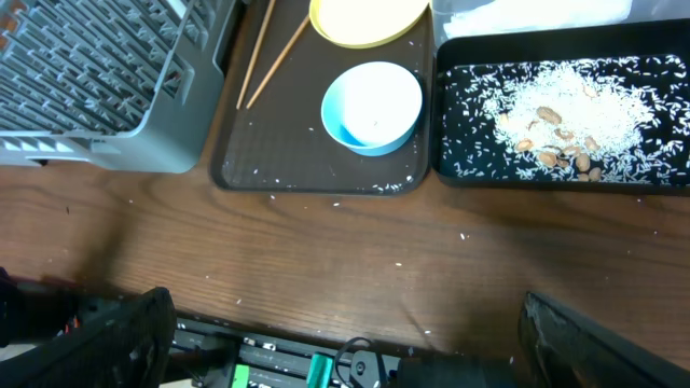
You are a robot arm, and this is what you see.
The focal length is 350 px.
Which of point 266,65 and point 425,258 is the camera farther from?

Probably point 266,65.

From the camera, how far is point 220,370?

About 38.4 centimetres.

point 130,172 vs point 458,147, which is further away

Farther: point 130,172

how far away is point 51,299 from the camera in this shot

Roughly 44.8 centimetres.

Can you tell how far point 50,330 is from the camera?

42.3 centimetres, roughly.

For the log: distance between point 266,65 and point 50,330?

Around 45.5 centimetres, point to point.

